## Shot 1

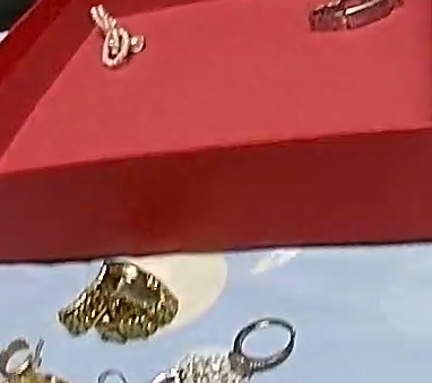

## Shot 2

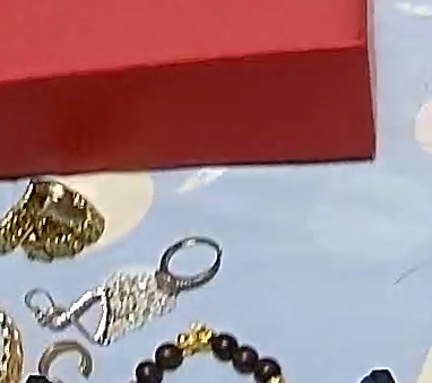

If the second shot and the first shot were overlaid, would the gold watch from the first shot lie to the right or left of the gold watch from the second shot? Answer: right
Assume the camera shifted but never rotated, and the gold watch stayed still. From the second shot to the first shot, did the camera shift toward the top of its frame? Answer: yes
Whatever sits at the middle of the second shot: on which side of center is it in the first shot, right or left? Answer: right
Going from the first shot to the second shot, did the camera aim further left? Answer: no
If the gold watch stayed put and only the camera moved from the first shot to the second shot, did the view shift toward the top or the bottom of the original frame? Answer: the bottom
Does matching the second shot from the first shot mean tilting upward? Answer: no
